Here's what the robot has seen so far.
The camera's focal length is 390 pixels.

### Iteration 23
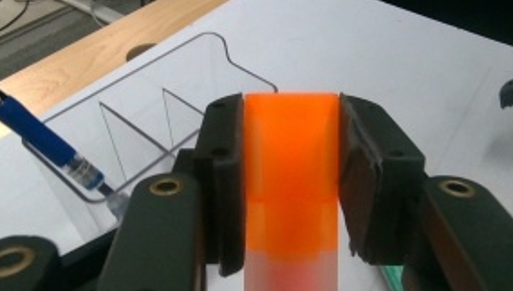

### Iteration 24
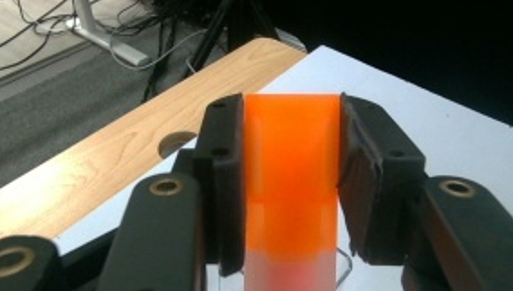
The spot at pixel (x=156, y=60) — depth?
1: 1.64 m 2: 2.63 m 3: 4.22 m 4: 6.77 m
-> 1: 1.64 m
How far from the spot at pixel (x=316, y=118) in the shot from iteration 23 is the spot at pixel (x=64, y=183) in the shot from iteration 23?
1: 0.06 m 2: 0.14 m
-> 2: 0.14 m
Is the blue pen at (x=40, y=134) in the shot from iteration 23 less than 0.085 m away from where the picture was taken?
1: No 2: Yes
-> 1: No
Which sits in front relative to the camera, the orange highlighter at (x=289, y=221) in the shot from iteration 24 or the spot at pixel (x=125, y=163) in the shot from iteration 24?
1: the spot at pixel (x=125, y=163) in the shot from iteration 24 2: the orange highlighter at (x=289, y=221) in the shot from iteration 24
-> 2: the orange highlighter at (x=289, y=221) in the shot from iteration 24
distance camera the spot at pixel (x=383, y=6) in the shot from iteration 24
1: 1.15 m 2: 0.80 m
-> 1: 1.15 m
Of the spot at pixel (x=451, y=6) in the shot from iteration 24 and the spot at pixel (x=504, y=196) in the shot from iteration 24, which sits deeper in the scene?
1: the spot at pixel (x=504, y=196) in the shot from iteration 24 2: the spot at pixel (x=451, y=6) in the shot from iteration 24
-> 2: the spot at pixel (x=451, y=6) in the shot from iteration 24
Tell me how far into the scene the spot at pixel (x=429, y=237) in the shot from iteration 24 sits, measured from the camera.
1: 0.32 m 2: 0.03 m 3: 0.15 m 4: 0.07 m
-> 4: 0.07 m
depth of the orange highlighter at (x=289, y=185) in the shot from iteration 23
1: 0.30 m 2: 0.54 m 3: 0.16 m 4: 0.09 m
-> 4: 0.09 m
